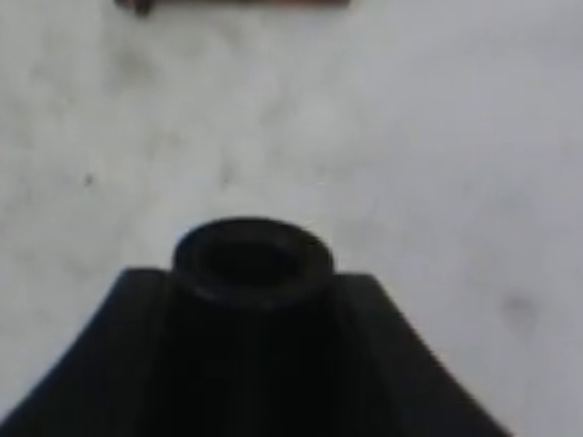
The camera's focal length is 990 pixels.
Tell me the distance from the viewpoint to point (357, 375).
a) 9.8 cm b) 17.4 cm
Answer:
a
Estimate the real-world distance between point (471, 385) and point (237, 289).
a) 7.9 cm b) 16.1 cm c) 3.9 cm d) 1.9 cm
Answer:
b
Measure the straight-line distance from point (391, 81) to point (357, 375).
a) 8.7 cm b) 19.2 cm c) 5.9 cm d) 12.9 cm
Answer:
b
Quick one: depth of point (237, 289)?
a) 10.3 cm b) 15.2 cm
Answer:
a
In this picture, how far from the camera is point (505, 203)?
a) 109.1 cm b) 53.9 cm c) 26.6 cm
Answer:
c
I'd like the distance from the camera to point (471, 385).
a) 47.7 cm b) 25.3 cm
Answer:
b
